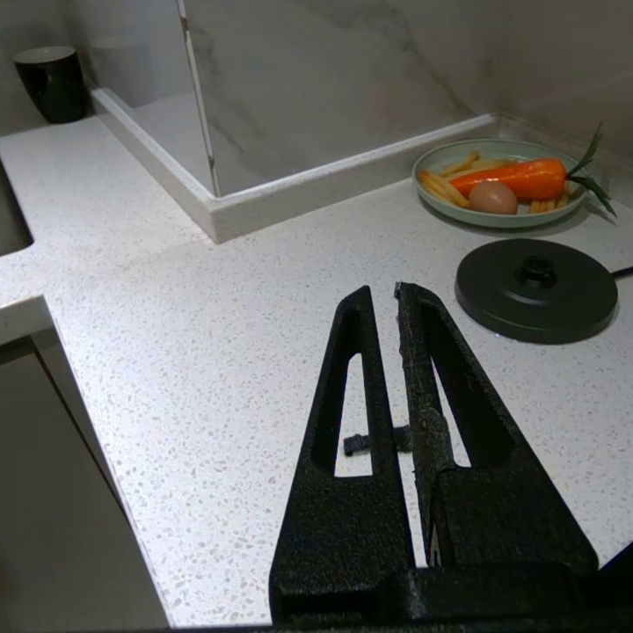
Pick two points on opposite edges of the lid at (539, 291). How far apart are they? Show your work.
Actual size ≈ 13.8 cm
Edge pixels: (456, 277), (616, 304)
Size in pixels = √((616 − 456)² + (304 − 277)²) = 162 px
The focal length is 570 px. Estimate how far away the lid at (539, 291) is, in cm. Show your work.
Distance = focal length × actual size / size in pixels = 570 × 13.8 / 162 = 48.6 cm
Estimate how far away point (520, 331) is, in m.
0.47
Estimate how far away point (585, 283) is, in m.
0.50
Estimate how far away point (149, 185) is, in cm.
72.3
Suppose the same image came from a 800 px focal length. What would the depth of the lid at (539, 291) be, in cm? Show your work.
Distance = focal length × actual size / size in pixels = 800 × 13.8 / 162 = 68.1 cm
